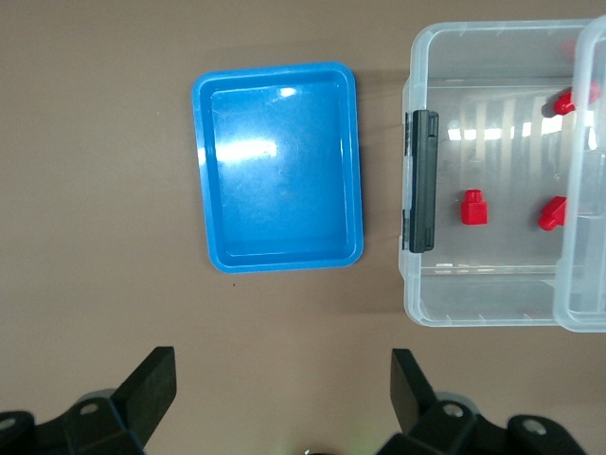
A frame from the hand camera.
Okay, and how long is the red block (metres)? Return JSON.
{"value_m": 0.06}
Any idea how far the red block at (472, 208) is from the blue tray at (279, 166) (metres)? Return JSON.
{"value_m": 0.33}
